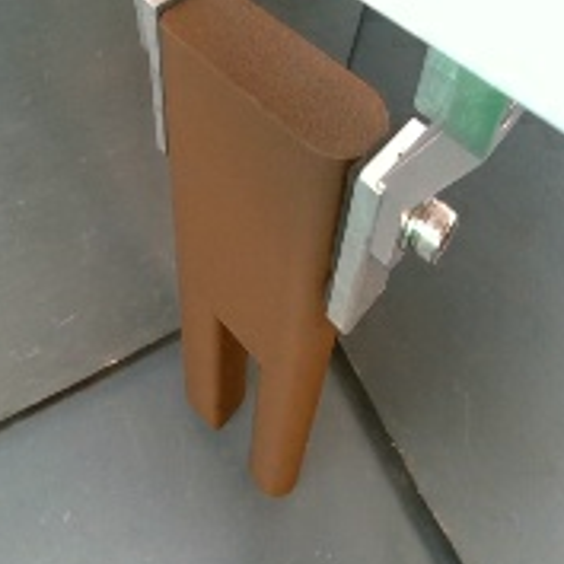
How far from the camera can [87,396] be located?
23.7 centimetres

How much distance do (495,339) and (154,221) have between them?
0.158m

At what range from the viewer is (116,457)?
225 millimetres

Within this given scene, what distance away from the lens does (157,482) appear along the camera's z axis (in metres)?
0.222

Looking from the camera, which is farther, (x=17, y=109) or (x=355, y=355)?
(x=355, y=355)

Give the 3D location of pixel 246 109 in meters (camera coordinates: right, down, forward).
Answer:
(-0.009, -0.032, 0.124)

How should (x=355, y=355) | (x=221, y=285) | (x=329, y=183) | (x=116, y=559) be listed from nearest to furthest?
1. (x=329, y=183)
2. (x=221, y=285)
3. (x=116, y=559)
4. (x=355, y=355)

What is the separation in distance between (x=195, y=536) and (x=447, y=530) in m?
0.107

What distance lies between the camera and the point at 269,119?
0.120 metres

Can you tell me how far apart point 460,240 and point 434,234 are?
0.137 meters

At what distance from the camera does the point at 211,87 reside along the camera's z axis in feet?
0.426

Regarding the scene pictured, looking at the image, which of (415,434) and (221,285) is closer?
(221,285)

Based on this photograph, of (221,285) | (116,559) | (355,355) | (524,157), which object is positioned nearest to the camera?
(221,285)

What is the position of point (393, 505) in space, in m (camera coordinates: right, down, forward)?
(0.050, 0.076, 0.230)

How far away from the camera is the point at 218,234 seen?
15.8 cm

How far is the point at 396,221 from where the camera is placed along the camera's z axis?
0.109 meters

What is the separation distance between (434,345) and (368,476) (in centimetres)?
5.5

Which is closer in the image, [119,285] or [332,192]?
[332,192]

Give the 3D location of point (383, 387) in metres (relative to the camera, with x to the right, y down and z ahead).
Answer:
(0.047, 0.037, 0.239)

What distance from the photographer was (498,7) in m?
0.071

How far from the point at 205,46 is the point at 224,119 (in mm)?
15

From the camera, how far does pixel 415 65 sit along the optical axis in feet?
0.845

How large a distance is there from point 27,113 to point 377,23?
0.592 feet
